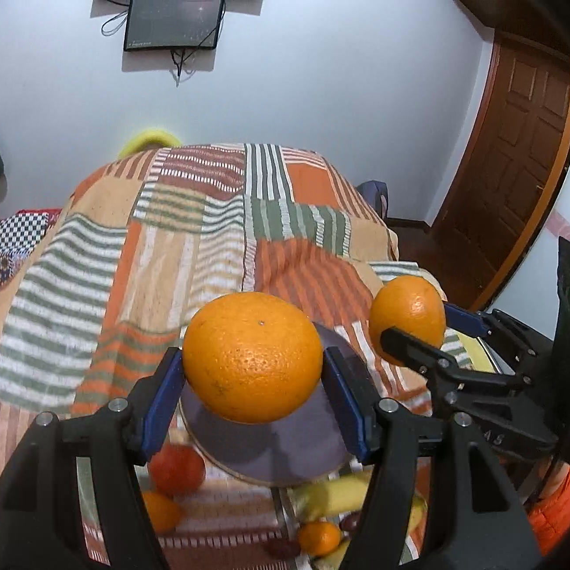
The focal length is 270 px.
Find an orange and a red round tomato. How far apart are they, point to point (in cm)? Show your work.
Orange: at (252, 351), depth ≈ 9.7 cm
Red round tomato: at (177, 470), depth ≈ 15.8 cm
Gap across the image ≈ 12.6 cm
Depth gap = 15.8 − 9.7 = 6.1 cm
Distance = √(gap across the image² + depth gap²) = √(12.6² + 6.1²) = 14.0 cm
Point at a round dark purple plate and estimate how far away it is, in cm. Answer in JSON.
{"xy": [293, 450], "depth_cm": 20.4}
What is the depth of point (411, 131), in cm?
133.0
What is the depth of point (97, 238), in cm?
34.8
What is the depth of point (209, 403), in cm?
10.0
